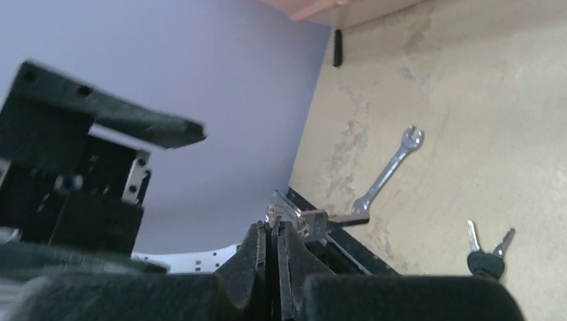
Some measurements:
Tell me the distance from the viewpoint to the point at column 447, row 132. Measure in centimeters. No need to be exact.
Maybe 45 centimeters.
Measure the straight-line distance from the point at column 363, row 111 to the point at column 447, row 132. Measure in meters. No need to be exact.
Straight line: 0.19 meters.
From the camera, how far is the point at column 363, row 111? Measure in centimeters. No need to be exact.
Somewhere near 62 centimeters.
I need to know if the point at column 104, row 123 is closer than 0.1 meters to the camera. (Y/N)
N.
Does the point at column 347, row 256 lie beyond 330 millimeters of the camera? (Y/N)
Y.
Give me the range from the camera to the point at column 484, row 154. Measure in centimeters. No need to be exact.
The point at column 484, row 154 sits about 39 centimeters away.
